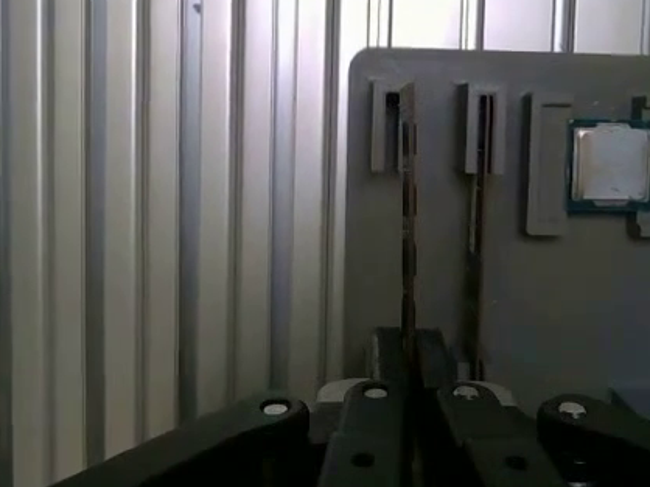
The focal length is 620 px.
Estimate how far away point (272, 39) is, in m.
0.256
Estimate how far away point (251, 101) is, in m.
0.257
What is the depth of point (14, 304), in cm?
25.8
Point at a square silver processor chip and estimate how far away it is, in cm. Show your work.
Position in the image: (613, 151)
Opposite edges: (610, 206), (613, 123)
Apparent size = √((613 − 610)² + (206 − 123)²) = 83 px
Real size ≈ 3.3 cm
Depth = focal length × real size / apparent size = 620 × 3.3 / 83 = 24.7 cm
